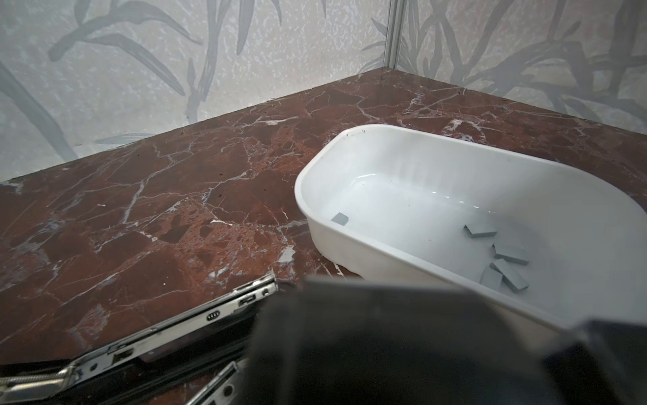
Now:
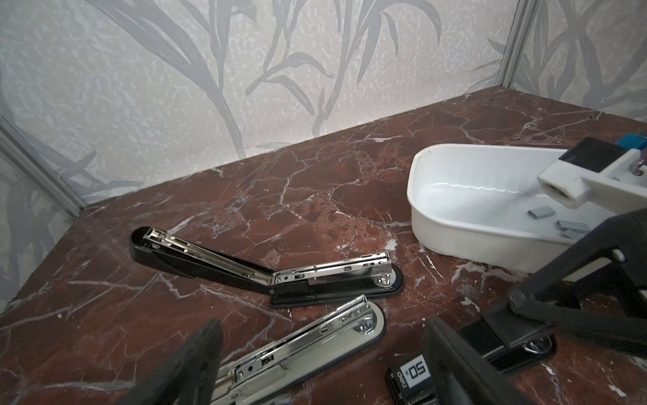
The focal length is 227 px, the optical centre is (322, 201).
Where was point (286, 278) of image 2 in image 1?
[94, 369]
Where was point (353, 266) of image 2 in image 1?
[223, 309]
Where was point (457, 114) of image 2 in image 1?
[352, 93]
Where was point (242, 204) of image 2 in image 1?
[50, 235]
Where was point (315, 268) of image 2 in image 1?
[157, 330]
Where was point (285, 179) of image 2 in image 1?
[137, 184]
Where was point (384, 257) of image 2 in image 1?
[271, 281]
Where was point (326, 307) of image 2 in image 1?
[184, 389]
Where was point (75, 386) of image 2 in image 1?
out of view
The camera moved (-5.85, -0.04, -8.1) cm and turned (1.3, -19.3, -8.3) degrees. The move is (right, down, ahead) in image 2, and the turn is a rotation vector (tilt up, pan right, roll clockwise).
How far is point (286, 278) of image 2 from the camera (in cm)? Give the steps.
Match in image 1: (94, 369)
Lens distortion: small, but non-square pixels can throw off triangulation
Depth by eye ≈ 26.1 cm
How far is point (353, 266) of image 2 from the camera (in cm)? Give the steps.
Match in image 1: (223, 309)
Lens distortion: small, but non-square pixels can throw off triangulation
Depth by eye ≈ 25.5 cm
